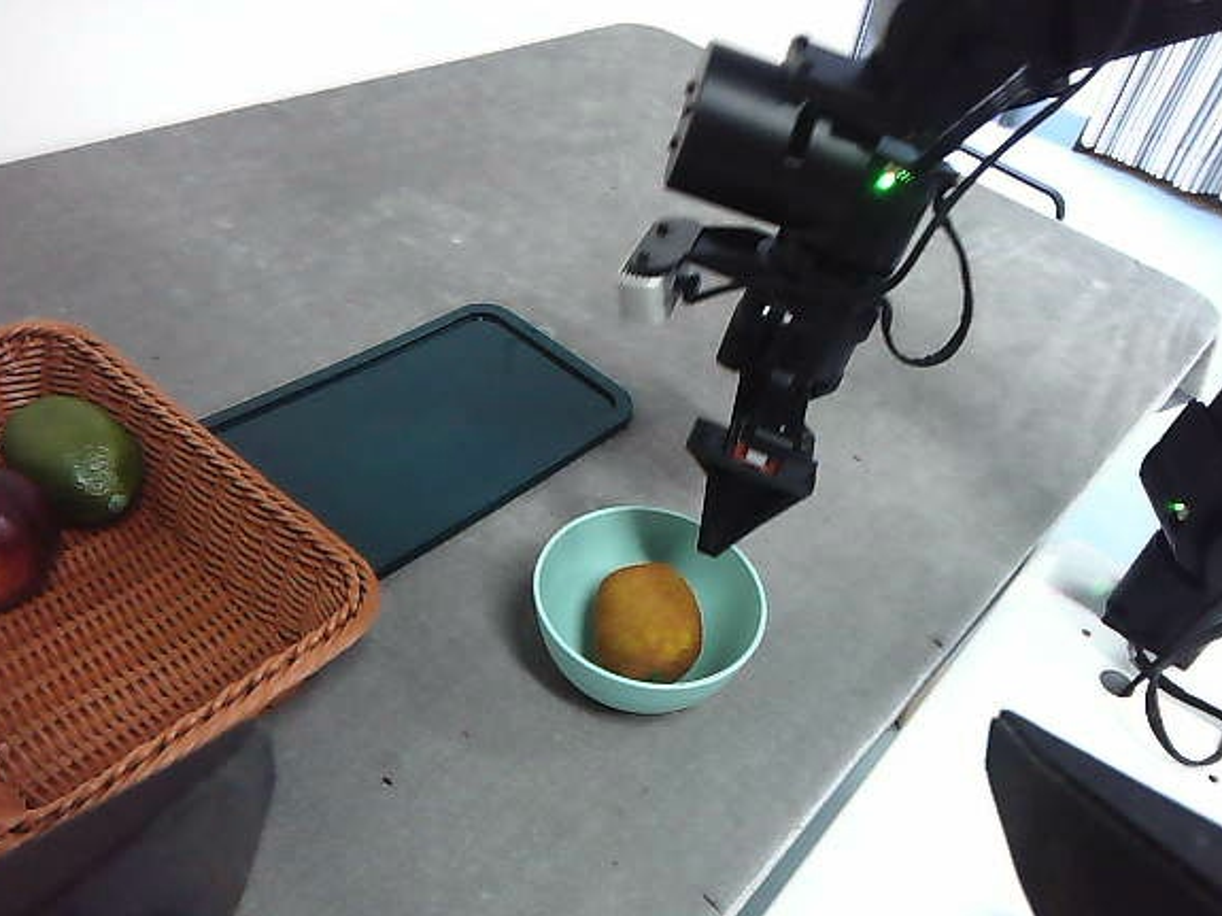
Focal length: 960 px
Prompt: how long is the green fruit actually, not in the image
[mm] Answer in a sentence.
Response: The overall length of the green fruit works out to 74 mm.

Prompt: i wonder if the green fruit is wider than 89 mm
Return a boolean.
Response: False

